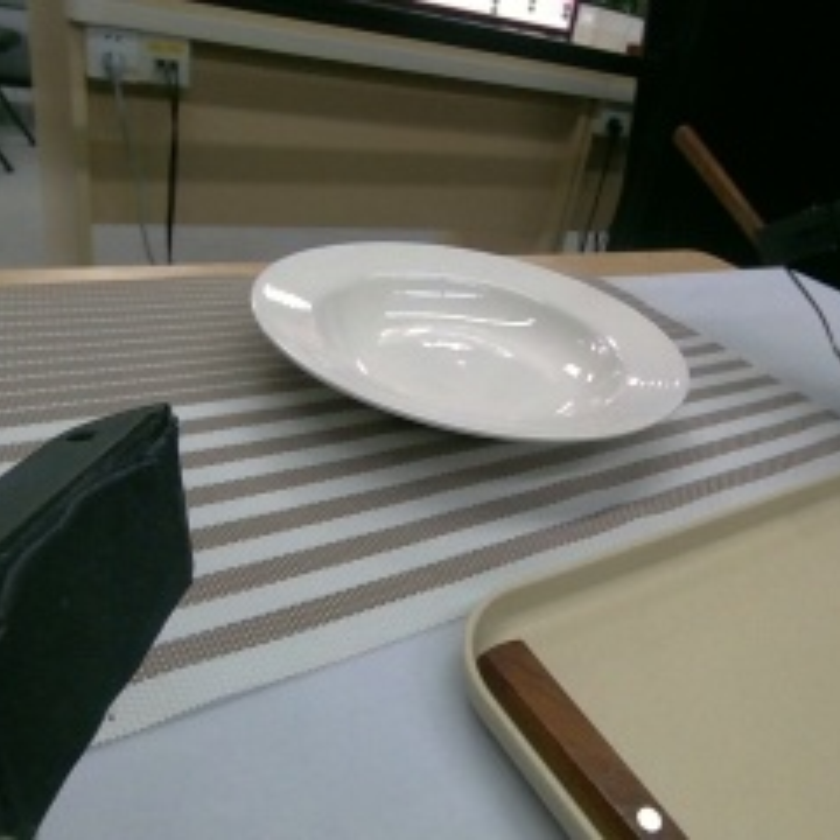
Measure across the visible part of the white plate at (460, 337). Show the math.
Physical size ≈ 20.3 cm
Opposite edges: (255, 298), (687, 385)
Size in pixels = √((687 - 255)² + (385 - 298)²) = 441 px
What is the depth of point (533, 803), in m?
0.19
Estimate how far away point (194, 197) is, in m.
1.51
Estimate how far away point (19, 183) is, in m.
2.63
